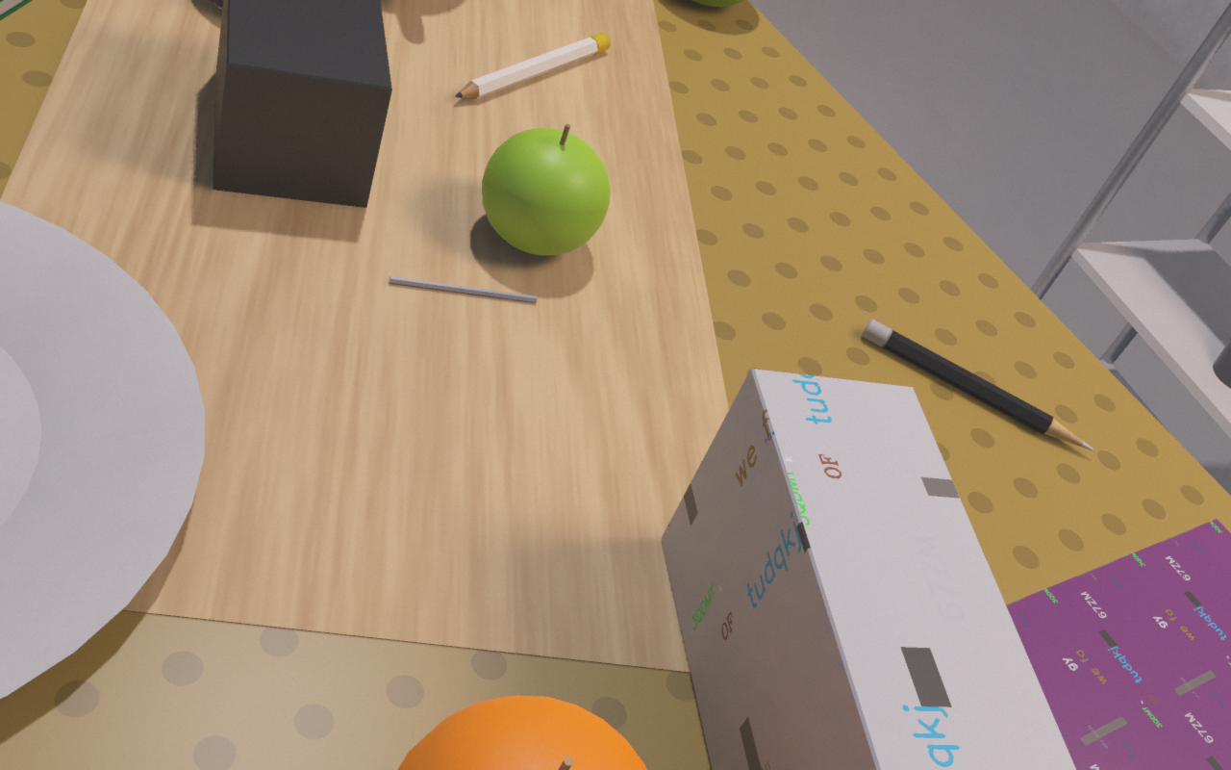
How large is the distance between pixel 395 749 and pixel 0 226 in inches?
10.24

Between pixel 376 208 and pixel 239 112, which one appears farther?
pixel 376 208

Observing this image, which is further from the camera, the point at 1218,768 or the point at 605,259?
the point at 605,259

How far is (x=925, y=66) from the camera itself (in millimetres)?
2837

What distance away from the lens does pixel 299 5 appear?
22.44 inches

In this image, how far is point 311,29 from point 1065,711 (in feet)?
1.367

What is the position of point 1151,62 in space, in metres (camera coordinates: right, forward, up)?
(1.375, 3.267, 0.828)

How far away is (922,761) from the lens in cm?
34.3

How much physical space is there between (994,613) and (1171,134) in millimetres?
2931

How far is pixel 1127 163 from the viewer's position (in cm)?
144.3

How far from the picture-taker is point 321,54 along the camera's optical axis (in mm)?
548

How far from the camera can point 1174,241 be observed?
5.303 feet

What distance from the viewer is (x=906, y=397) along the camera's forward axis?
45.3cm

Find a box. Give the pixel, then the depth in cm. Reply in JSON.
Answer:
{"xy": [300, 99], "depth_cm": 54.2}

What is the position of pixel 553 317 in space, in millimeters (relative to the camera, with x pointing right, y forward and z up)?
(-28, 577, 31)

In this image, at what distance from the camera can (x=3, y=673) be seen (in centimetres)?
37.1

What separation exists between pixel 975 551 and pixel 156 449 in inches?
11.01

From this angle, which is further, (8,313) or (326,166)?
(326,166)
